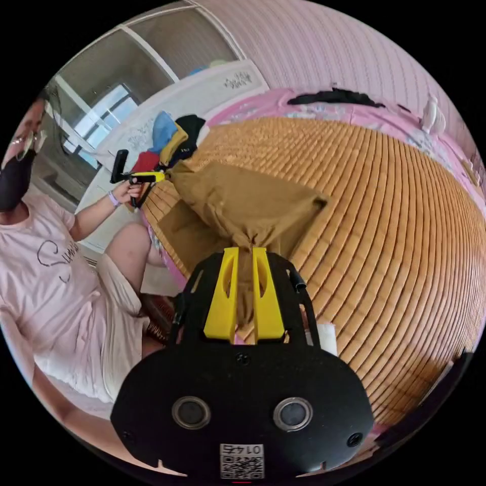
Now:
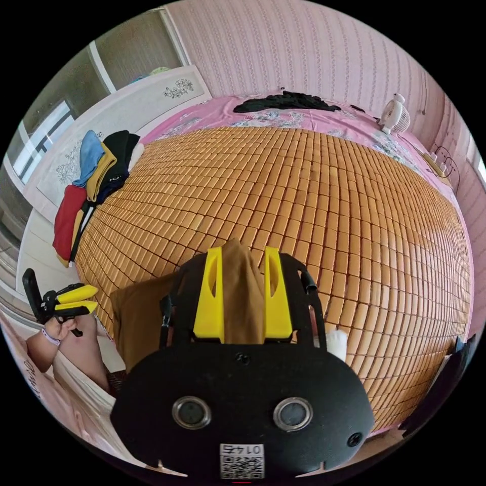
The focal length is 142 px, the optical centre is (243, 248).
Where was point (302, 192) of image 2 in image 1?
[324, 164]
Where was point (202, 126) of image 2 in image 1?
[259, 115]
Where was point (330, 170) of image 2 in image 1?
[352, 152]
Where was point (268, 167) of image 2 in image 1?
[303, 148]
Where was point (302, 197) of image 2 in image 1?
[322, 167]
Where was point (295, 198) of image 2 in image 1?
[317, 168]
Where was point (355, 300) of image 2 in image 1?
[347, 235]
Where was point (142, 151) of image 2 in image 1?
[208, 131]
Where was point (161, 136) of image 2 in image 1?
[224, 121]
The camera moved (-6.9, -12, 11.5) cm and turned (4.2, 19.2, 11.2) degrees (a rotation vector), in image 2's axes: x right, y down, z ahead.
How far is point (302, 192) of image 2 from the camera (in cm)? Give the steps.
Match in image 1: (324, 164)
Lens distortion: too large to triangulate
Depth by eye ≈ 28.3 cm
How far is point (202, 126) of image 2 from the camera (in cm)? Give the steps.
Match in image 1: (259, 115)
Lens distortion: too large to triangulate
Depth by eye ≈ 59.7 cm
